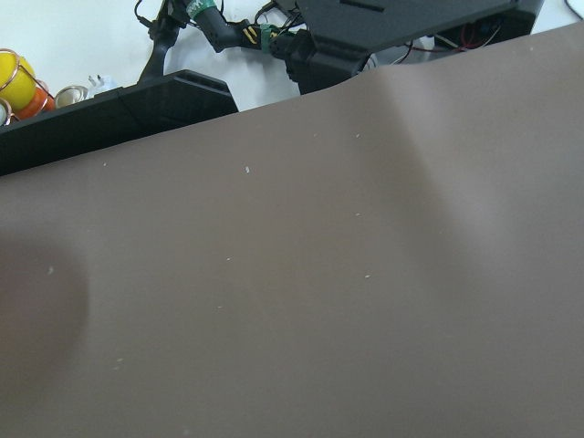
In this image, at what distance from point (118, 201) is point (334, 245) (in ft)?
0.749

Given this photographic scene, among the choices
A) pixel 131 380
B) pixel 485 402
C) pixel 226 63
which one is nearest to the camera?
pixel 485 402

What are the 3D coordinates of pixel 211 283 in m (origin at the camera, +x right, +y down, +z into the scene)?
(-0.072, 0.055, 0.379)

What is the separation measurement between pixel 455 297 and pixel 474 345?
39 millimetres

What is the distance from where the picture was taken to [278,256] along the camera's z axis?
37.9 cm

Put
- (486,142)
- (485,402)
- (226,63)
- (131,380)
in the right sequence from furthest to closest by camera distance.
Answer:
(226,63), (486,142), (131,380), (485,402)

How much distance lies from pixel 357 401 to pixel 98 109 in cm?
37.6

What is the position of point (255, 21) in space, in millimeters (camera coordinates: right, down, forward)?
(-56, -309, 655)

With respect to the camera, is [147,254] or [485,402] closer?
[485,402]

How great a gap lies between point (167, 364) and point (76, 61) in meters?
0.559

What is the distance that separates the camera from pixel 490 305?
1.084 ft

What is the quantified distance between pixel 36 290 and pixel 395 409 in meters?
0.344

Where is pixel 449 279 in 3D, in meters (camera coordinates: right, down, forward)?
(0.127, 0.047, 0.344)

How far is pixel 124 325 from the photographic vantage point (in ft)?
1.235

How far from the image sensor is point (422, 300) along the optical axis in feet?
1.119

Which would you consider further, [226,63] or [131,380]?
[226,63]

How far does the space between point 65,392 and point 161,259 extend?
0.136 m

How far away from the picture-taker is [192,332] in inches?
14.28

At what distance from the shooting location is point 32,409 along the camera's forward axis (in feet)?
1.176

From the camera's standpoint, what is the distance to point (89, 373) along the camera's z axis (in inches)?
14.29

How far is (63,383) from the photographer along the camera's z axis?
1.192 ft

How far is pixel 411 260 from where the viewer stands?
35.6cm

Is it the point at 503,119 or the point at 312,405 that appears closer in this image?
the point at 312,405
